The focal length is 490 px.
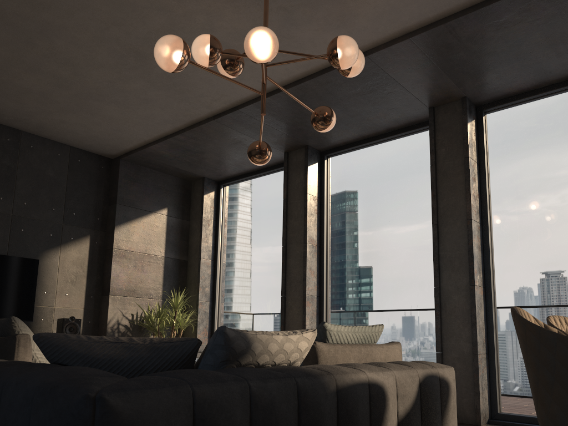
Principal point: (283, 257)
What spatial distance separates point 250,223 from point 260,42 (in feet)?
14.1

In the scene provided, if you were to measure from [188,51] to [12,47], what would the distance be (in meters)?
2.41

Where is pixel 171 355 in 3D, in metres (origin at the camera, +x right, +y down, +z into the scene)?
(-0.36, 0.31, 1.58)

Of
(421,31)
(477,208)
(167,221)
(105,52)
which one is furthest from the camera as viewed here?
(167,221)

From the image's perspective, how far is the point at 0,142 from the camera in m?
5.56

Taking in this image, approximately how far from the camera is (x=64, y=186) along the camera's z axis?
19.9 feet

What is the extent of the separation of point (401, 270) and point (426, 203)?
0.74m

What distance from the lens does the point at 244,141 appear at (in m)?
5.83

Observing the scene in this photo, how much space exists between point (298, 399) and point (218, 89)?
385 cm

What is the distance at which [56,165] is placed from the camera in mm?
6028

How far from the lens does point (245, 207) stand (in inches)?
272

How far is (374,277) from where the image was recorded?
5.38 meters

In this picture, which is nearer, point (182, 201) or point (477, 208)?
point (477, 208)

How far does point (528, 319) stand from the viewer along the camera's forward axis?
196 cm

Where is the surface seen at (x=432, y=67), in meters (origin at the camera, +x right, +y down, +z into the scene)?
(1.27, -1.63, 4.18)

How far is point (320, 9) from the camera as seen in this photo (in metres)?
3.54

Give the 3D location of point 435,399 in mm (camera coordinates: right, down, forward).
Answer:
(682, 637, 2209)

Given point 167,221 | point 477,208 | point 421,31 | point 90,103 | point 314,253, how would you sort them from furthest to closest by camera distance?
1. point 167,221
2. point 314,253
3. point 90,103
4. point 477,208
5. point 421,31

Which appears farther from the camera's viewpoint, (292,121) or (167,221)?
(167,221)

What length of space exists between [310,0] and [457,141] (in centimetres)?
204

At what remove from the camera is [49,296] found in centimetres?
581

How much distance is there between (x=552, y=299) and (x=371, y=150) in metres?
2.51

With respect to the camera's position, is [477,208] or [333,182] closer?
[477,208]
